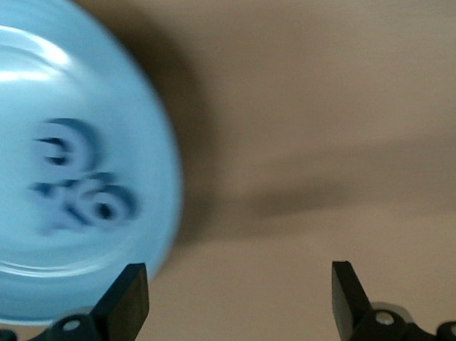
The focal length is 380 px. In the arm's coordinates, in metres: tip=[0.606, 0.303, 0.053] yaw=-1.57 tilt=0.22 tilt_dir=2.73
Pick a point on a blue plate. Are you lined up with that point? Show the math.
Blue plate: pixel (66, 168)
Spot straight below the gripper: (253, 211)
Error right in the picture ≈ -0.097 m
Error up in the picture ≈ 0.030 m
Picture right, in the arm's axes = (cos(yaw), sin(yaw)) = (cos(-1.57), sin(-1.57)) = (0.001, -1.000)
Picture up, in the arm's axes = (-sin(yaw), cos(yaw)) = (1.000, 0.001)
Move = error right * picture right + error up * picture up = -0.097 * (0.001, -1.000) + 0.030 * (1.000, 0.001) = (0.030, 0.097) m
Goal = tip + move = (0.606, 0.303) + (0.030, 0.097) = (0.636, 0.400) m
Length of the move = sqrt(0.030^2 + 0.097^2) = 0.102 m
Lined up (within 0.02 m)? 0.102 >= 0.02, so no
